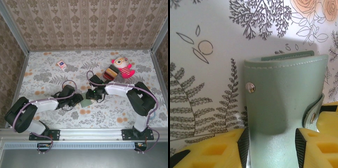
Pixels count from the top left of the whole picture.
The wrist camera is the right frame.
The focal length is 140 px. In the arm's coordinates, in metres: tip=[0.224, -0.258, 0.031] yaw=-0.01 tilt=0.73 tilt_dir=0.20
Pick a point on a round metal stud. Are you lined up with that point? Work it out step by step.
Round metal stud: at (250, 87)
Going straight down, the gripper lands at: (270, 133)
Error right in the picture ≈ -0.010 m
Error up in the picture ≈ 0.035 m
Picture right, in the arm's axes = (cos(yaw), sin(yaw)) = (cos(-0.01), sin(-0.01)) = (1.000, -0.010)
Picture up, in the arm's axes = (-sin(yaw), cos(yaw)) = (0.010, 1.000)
Move = error right * picture right + error up * picture up = -0.010 * (1.000, -0.010) + 0.035 * (0.010, 1.000) = (-0.010, 0.035) m
Target = tip + move = (0.224, -0.258) + (-0.010, 0.035) = (0.214, -0.223) m
Distance to move = sqrt((-0.010)^2 + 0.035^2) = 0.036 m
Lined up (within 0.02 m)? 0.036 >= 0.02, so no
